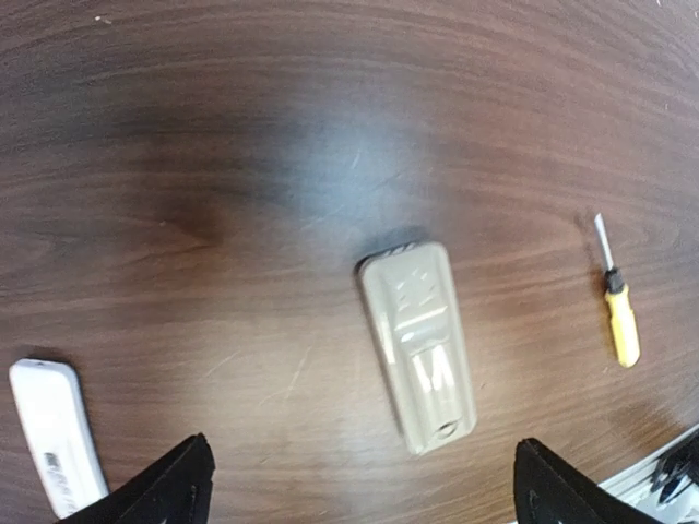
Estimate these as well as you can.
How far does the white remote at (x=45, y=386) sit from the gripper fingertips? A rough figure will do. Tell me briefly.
20 cm.
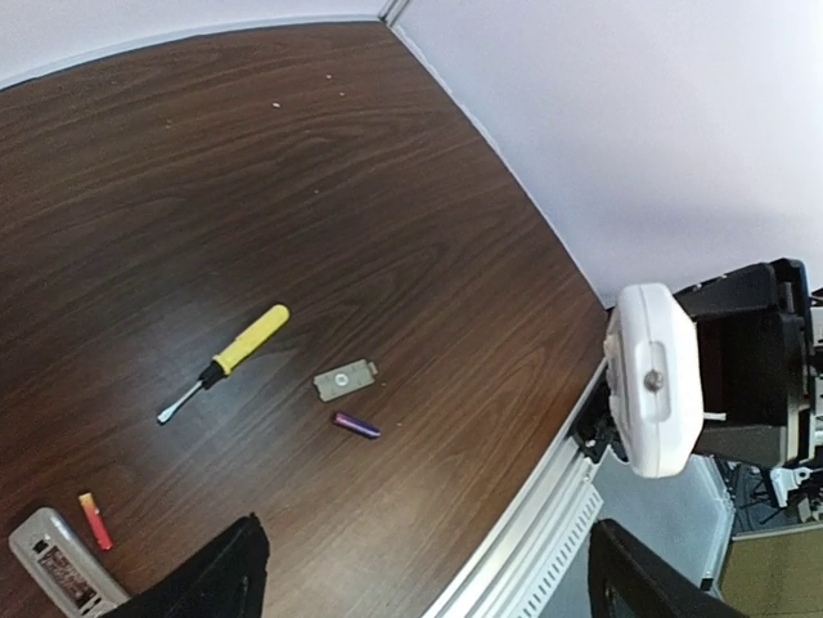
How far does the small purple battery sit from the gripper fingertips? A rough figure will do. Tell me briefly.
29 cm.
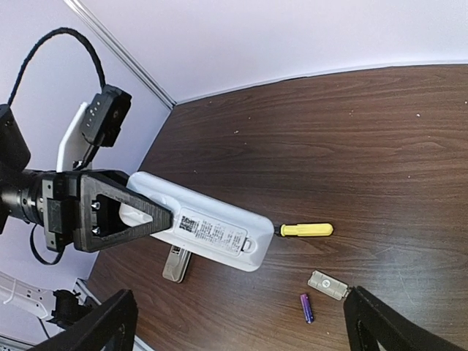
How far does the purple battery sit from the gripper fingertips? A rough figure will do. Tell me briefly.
27 cm.
